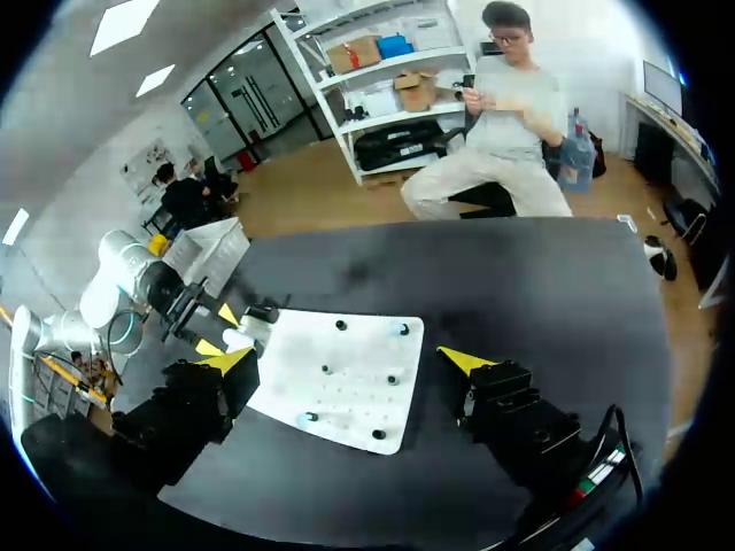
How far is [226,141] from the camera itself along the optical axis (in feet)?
12.782

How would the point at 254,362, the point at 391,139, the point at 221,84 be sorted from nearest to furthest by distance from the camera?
the point at 254,362
the point at 391,139
the point at 221,84

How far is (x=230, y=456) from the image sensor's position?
8.96 inches

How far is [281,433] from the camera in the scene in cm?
23.8

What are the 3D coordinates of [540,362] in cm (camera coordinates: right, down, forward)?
(19.4, 9.9, 18.4)

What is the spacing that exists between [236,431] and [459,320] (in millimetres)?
334

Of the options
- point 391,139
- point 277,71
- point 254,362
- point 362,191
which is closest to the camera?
point 254,362

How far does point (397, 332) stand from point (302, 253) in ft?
0.852

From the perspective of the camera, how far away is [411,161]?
69.98 inches

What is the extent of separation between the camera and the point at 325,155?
3.035m

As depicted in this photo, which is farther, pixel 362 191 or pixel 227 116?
pixel 227 116

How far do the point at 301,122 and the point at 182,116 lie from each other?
2.673 m

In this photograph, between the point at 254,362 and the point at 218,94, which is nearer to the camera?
the point at 254,362

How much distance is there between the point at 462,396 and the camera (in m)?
0.070

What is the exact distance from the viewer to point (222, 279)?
49.2 cm

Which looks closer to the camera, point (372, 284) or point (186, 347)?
point (372, 284)

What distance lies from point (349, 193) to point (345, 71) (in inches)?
42.28

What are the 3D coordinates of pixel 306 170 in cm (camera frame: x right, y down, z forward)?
(-61.6, -124.7, 290.6)

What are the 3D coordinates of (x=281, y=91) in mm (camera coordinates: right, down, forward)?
(-1161, -2841, 3028)

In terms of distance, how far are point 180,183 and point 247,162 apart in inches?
92.80

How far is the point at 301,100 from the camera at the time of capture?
3097mm

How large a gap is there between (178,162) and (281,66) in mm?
2565

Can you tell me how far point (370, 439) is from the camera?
7.92 inches
